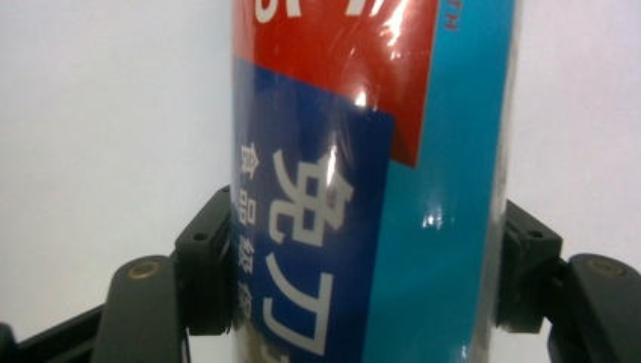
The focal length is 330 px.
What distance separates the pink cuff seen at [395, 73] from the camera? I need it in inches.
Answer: No pink cuff visible.
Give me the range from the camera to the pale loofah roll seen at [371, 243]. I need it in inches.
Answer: No pale loofah roll in this image.
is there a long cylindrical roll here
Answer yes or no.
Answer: Yes.
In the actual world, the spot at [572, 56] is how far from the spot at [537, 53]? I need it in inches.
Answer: 0.8 inches.
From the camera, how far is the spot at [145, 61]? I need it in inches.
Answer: 6.1 inches.
